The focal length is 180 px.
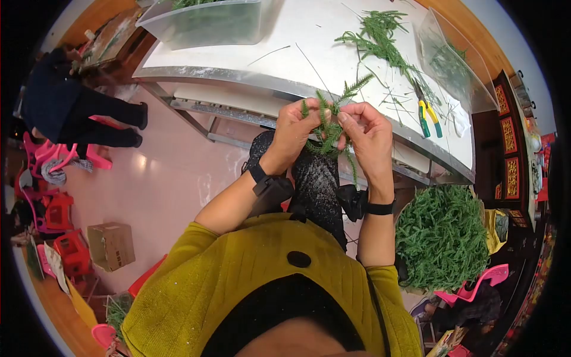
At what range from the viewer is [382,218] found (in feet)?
0.835

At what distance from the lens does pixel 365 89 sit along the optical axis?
0.318 meters

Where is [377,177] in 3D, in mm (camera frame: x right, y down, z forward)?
(124, -7, 218)

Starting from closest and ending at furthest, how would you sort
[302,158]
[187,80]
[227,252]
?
[227,252] → [187,80] → [302,158]

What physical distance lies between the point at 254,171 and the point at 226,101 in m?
0.371

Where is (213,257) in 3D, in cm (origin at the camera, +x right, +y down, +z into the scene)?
(-9.0, 9.6, 20.8)

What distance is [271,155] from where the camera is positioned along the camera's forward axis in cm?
26.3

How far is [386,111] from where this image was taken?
0.315m

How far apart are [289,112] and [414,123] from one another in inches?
11.72

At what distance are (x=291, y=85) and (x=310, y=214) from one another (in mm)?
311

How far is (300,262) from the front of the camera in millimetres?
253

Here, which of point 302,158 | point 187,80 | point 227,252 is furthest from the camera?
point 302,158

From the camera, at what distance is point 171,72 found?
1.016 feet

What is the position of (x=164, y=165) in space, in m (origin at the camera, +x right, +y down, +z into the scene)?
(-0.784, -0.115, 1.010)

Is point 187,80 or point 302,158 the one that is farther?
point 302,158

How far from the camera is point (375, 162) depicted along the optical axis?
0.700 feet

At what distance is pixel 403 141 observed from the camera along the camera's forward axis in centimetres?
32.1

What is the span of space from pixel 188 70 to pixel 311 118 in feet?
0.988

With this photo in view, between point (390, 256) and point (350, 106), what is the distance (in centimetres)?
27.9

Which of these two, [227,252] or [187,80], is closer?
[227,252]

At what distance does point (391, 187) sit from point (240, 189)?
235 mm

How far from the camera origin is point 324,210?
1.498 feet
